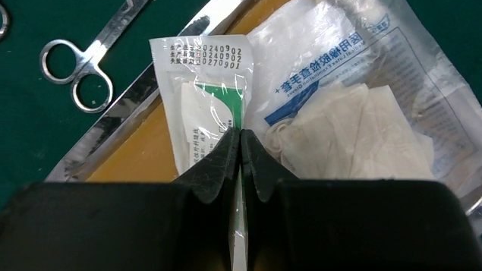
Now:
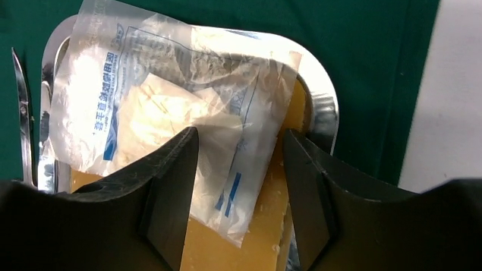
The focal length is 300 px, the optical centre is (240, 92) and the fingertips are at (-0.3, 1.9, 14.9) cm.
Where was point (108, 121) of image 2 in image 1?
[299, 90]
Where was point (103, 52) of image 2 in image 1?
[350, 28]
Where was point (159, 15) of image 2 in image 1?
[430, 39]
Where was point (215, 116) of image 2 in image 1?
[422, 169]
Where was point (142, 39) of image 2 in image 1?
[401, 49]
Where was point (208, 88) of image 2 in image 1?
[426, 136]
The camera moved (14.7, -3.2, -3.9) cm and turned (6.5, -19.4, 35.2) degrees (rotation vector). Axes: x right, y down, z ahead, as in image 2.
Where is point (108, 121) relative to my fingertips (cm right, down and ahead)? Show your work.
Same point in image 1: (299, 90)
Lens distortion: small
With the camera's turn undone = (299, 90) rotated by (-6.5, 19.4, -35.2) degrees = (406, 53)
Disparity in x = 406 − 108 = 298 px
Pixels from centre = 406 − 240 = 166 px
Depth = (focal length × move right − pixels from centre × move ahead) / disparity = (300 × 14.7 − 166 × (-3.9)) / 298 = (4410 − (-647.4)) / 298 = 5057.4 / 298 = 17.0 cm
Right of the camera = (x − centre x) × depth / focal length = (108 − 240) × 17.0 / 300 = -7.5 cm
Down from the camera = (y − centre y) × depth / focal length = (121 − 92) × 17.0 / 300 = 1.6 cm
From the fingertips = (right, down, depth) − fingertips = (-7.5, 1.6, 17.0) − (-0.3, 1.9, 14.9) = (-7.2, -0.3, 2.1) cm
Between the fingers? no
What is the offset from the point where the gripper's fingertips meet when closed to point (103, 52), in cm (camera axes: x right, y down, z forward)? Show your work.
Same point in image 1: (350, 28)
Lens distortion: small
With the camera's turn undone = (350, 28) rotated by (-6.5, 19.4, -35.2) degrees = (413, -38)
Disparity in x = 413 − 103 = 310 px
Pixels from centre = 413 − 240 = 173 px
Depth = (focal length × move right − pixels from centre × move ahead) / disparity = (300 × 14.7 − 173 × (-3.9)) / 310 = (4410 − (-674.7)) / 310 = 5084.7 / 310 = 16.4 cm
Right of the camera = (x − centre x) × depth / focal length = (103 − 240) × 16.4 / 300 = -7.5 cm
Down from the camera = (y − centre y) × depth / focal length = (52 − 92) × 16.4 / 300 = -2.2 cm
From the fingertips = (right, down, depth) − fingertips = (-7.5, -2.2, 16.4) − (-0.3, 1.9, 14.9) = (-7.2, -4.1, 1.5) cm
Between the fingers? no
